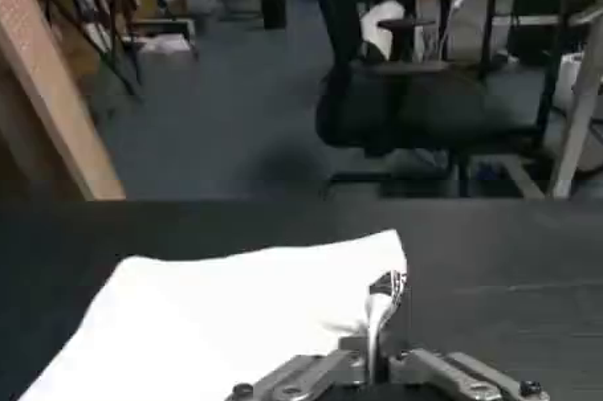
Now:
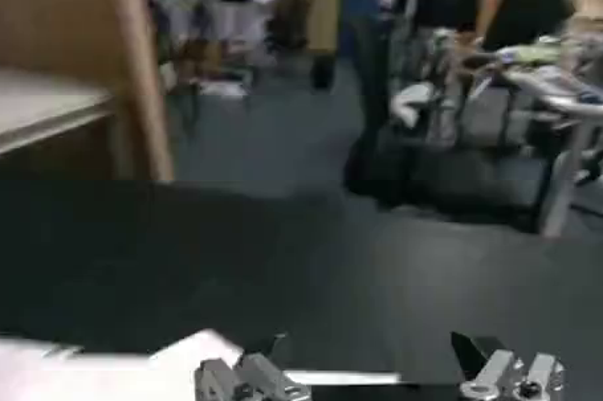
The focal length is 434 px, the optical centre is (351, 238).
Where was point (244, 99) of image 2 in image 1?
[191, 53]
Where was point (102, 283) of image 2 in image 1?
out of view
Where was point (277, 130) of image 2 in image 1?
[233, 82]
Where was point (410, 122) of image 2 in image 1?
[385, 47]
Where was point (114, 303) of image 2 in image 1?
out of view
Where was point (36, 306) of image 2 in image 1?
out of view
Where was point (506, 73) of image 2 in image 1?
out of view
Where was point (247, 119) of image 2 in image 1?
[197, 75]
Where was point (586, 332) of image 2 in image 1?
out of view
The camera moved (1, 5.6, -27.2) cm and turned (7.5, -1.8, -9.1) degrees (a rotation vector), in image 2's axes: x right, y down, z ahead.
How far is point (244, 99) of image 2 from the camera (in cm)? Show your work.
Match in image 1: (191, 53)
Lens distortion: small
Without the rotation = (191, 53) rotated by (-7.5, 1.8, 9.1) degrees = (239, 98)
Parallax in x = 239 - 244 = -5 px, too small to triangulate
Estimated depth ~ 455.9 cm
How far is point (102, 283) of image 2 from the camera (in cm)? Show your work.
Match in image 1: out of view, so can't triangulate
Estimated depth ~ 42.6 cm
